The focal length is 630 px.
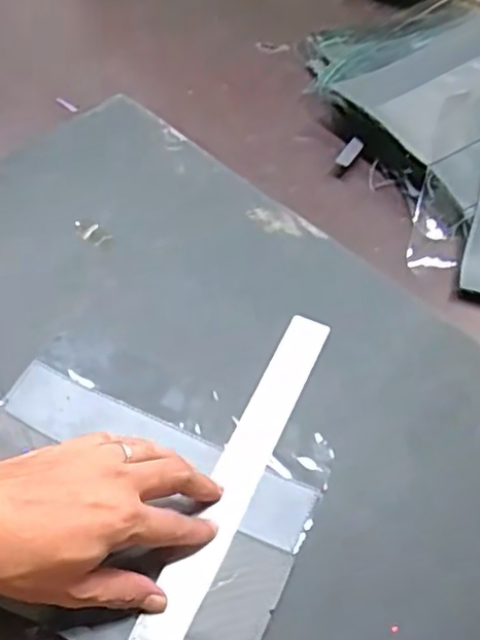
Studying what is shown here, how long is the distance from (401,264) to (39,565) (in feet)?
1.312

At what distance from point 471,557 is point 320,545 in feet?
0.310

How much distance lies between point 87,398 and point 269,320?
157 millimetres

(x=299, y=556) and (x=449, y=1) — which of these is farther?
(x=449, y=1)

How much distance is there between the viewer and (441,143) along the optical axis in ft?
2.099

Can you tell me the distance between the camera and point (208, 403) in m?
0.451

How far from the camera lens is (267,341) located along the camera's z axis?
49.6 cm

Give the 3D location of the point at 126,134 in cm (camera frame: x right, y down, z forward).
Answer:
(-11.2, -17.0, 62.5)

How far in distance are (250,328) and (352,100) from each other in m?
0.281

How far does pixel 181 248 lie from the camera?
539 mm

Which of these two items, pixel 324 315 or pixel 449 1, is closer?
pixel 324 315

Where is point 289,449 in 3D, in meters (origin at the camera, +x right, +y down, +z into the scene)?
(0.032, 0.090, 0.434)

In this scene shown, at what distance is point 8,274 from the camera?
500 millimetres

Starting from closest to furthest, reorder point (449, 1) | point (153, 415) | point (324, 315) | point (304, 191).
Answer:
point (153, 415)
point (324, 315)
point (304, 191)
point (449, 1)

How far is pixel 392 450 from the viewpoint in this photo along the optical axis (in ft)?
1.475

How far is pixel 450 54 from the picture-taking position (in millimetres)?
733

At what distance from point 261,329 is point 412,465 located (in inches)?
5.77

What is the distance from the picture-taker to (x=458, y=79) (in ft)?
2.298

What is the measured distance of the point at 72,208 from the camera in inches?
22.01

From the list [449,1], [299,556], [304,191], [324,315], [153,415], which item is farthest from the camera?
[449,1]

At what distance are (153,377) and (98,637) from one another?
0.624 feet

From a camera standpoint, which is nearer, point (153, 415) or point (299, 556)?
point (299, 556)

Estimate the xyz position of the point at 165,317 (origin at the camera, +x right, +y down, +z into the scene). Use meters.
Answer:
(-0.060, 0.001, 0.494)
